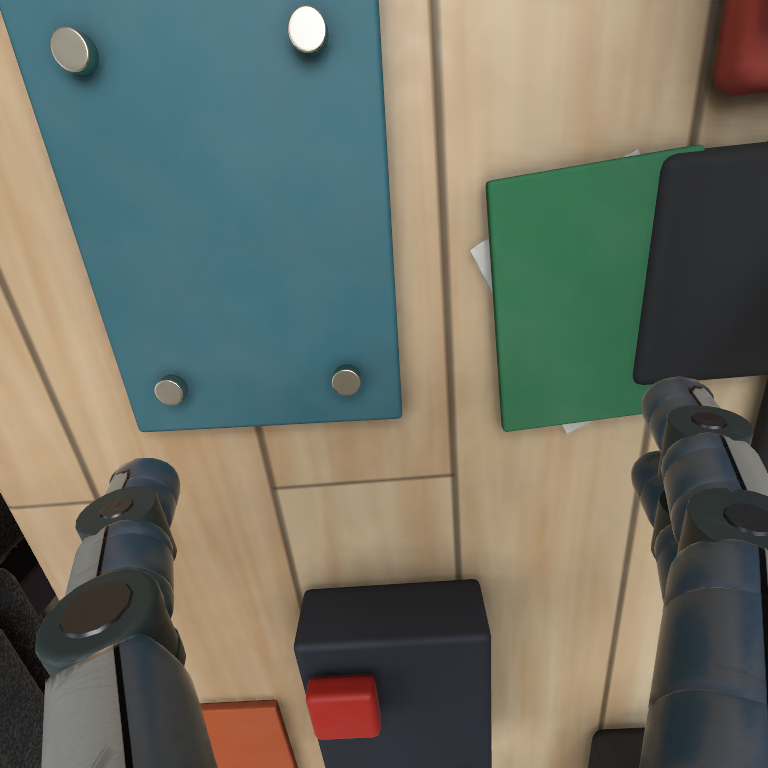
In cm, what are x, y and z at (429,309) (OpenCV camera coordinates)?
(2.5, -4.1, 26.2)

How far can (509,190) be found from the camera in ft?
0.741

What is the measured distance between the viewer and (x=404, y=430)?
29.5cm

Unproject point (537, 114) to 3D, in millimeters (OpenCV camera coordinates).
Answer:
(72, -126, 222)

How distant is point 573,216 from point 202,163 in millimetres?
179

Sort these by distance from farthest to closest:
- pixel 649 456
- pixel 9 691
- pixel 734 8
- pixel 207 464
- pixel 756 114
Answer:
pixel 9 691 → pixel 207 464 → pixel 756 114 → pixel 734 8 → pixel 649 456

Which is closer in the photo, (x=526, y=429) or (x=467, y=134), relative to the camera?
(x=467, y=134)

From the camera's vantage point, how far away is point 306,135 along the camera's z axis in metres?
0.218

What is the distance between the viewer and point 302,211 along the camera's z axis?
0.760 ft

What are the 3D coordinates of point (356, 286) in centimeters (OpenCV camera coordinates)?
(-1.4, -5.1, 24.7)

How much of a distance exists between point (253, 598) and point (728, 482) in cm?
35.6

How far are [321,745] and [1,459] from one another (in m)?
0.302

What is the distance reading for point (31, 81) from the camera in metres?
0.210

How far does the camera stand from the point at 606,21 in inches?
8.13

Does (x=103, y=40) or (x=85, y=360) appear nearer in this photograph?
(x=103, y=40)

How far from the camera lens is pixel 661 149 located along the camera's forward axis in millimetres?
227

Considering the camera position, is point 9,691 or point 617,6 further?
point 9,691

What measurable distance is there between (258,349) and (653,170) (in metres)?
0.215

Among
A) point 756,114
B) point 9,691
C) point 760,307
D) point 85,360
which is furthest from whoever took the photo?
point 9,691

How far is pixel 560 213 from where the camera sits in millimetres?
230

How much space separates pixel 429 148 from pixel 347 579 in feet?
0.947

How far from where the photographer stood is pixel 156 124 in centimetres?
21.6

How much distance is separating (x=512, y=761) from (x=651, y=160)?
51.2cm
